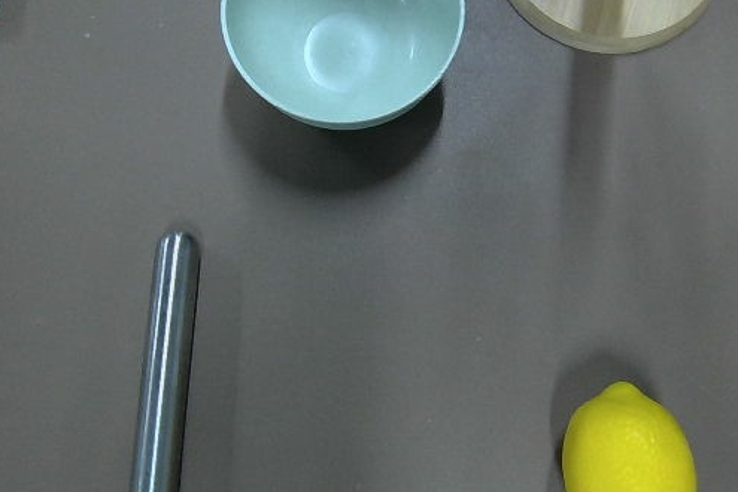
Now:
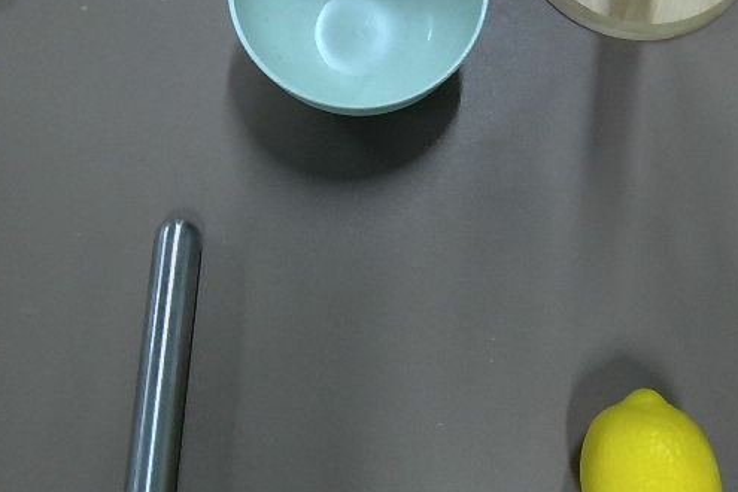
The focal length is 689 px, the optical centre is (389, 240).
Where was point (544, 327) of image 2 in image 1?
[527, 326]
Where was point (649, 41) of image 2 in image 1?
[620, 54]
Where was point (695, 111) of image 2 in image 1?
[666, 119]
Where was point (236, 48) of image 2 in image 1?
[230, 70]
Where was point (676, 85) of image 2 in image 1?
[647, 95]
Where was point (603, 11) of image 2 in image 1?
[576, 26]
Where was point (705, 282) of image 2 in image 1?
[680, 281]
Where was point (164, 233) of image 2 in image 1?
[164, 244]
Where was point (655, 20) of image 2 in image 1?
[625, 34]
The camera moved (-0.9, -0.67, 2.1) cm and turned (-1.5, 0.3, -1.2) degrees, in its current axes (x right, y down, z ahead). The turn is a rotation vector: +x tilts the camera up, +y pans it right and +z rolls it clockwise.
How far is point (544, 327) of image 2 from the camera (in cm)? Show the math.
In image 1: (527, 326)
Lens distortion: small
With the camera's turn undone = (527, 326) rotated by (1.5, -0.3, 1.2) degrees = (521, 310)
Disparity in x = 521 - 544 = -23 px
Pixels from centre = 521 - 389 = 132 px
Depth = (focal length * move right - pixels from centre * move ahead) / disparity = (689 * (-0.9) - 132 * 2.1) / (-23) = (-620.1 - 277.2) / (-23) = -897.3 / (-23) = 39.0 cm
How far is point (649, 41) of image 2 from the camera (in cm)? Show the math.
In image 1: (620, 54)
Lens distortion: small
With the camera's turn undone = (620, 54) rotated by (1.5, -0.3, 1.2) degrees = (622, 40)
Disparity in x = 622 - 649 = -27 px
Pixels from centre = 622 - 389 = 233 px
Depth = (focal length * move right - pixels from centre * move ahead) / disparity = (689 * (-0.9) - 233 * 2.1) / (-27) = (-620.1 - 489.3) / (-27) = -1109.4 / (-27) = 41.1 cm
